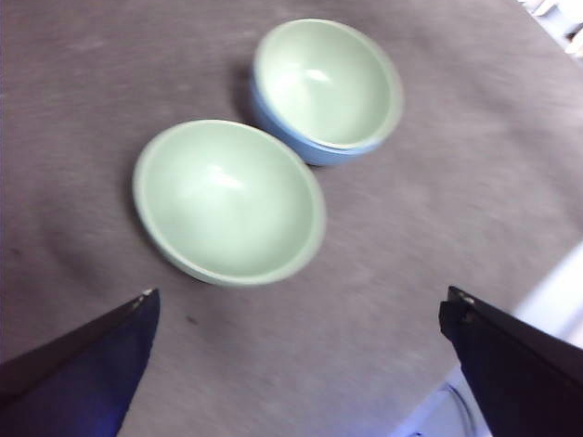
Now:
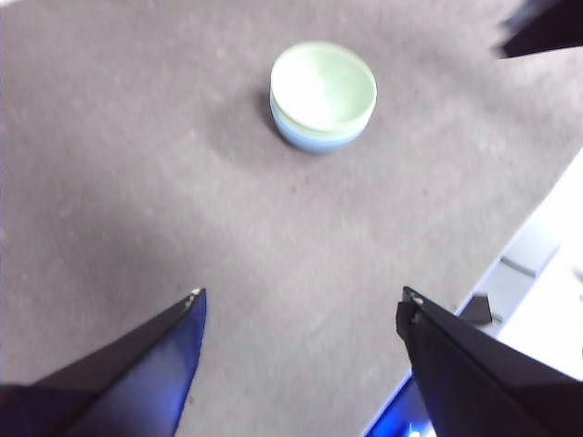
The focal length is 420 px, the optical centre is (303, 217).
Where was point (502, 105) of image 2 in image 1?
[559, 137]
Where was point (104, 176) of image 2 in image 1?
[140, 32]
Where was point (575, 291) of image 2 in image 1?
out of view
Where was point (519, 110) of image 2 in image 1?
[573, 147]
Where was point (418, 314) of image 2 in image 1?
on the gripper
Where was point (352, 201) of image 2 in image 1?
[412, 165]
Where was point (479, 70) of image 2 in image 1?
[539, 100]
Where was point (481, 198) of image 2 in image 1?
[537, 211]
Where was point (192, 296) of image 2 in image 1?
on the gripper
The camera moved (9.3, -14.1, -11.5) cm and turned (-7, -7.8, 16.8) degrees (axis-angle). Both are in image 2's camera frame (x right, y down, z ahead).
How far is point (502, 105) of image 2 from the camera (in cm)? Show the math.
Match in image 1: (559, 137)
Lens distortion: small
Corrected for the turn = (559, 137) rotated by (7, 7.8, -16.8) degrees = (610, -19)
Disparity in y = -19 - 105 = -124 px
Pixels from centre = -19 - 217 = -236 px
Depth = (focal length × move down - pixels from centre × move ahead) / disparity = (420 × (-14.1) - (-236) × (-11.5)) / (-124) = (-5922 - 2714) / (-124) = -8636 / (-124) = 69.6 cm
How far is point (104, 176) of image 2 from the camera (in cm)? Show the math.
Match in image 1: (140, 32)
Lens distortion: small
Corrected for the turn = (140, 32) rotated by (7, 7.8, -16.8) degrees = (142, 28)
Disparity in y = 28 - 176 = -148 px
Pixels from centre = 28 - 217 = -189 px
Depth = (focal length × move down - pixels from centre × move ahead) / disparity = (420 × (-14.1) - (-189) × (-11.5)) / (-148) = (-5922 - 2173.5) / (-148) = -8095.5 / (-148) = 54.7 cm
